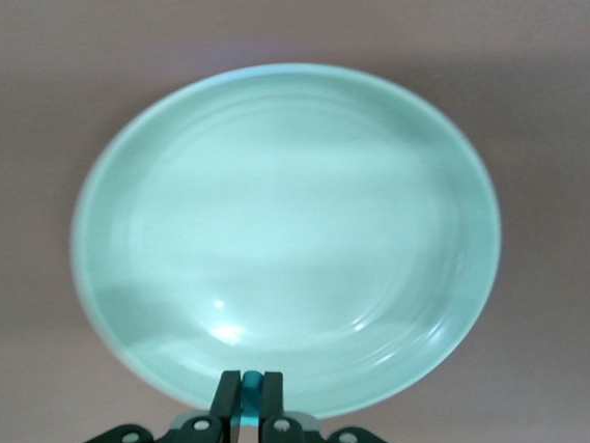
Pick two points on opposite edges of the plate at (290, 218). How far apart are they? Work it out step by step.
Real size ≈ 19.1 cm
Edges: (74, 219), (498, 255)
Apparent size = √((498 - 74)² + (255 - 219)²) = 426 px
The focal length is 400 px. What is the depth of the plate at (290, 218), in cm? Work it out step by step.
Distance = focal length × real size / apparent size = 400 × 19.1 / 426 = 17.9 cm
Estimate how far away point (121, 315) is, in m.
0.210
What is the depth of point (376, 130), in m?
0.173
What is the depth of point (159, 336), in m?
0.227
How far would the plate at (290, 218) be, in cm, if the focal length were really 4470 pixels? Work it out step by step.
Distance = focal length × real size / apparent size = 4470 × 19.1 / 426 = 200.4 cm
